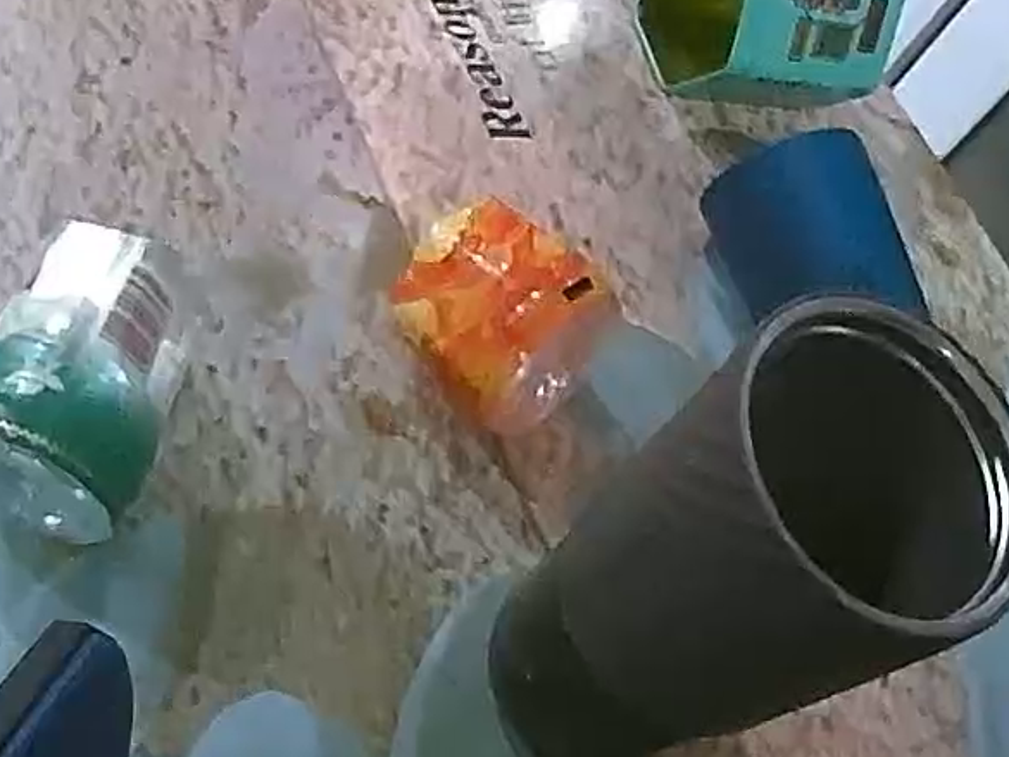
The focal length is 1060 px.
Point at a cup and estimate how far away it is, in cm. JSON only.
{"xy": [799, 216], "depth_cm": 40.5}
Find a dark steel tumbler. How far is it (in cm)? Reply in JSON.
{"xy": [837, 511], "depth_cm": 25.2}
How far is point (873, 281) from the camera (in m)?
0.403
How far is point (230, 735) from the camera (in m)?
0.282
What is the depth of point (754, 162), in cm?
40.9
